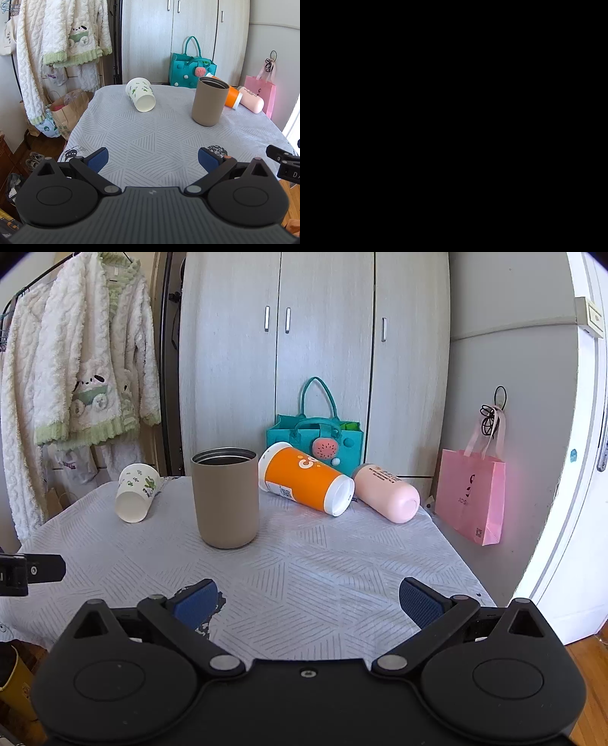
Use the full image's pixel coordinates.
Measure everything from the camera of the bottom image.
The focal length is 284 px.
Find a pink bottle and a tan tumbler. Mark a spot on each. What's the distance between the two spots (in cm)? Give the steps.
Pink bottle: pixel (388, 493), depth ~ 37.8 cm
Tan tumbler: pixel (225, 498), depth ~ 27.8 cm
Gap in the image plane ~ 19.5 cm
Depth gap = 37.8 - 27.8 = 10.0 cm
Distance = sqrt(gap in the image plane**2 + depth gap**2) = sqrt(19.5**2 + 10.0**2) = 21.9 cm
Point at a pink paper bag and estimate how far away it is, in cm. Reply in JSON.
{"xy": [471, 496], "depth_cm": 78.5}
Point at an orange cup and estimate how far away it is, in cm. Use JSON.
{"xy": [306, 478], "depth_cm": 38.8}
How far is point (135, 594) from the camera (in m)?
0.229
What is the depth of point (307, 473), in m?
0.390
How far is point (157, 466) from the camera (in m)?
1.085
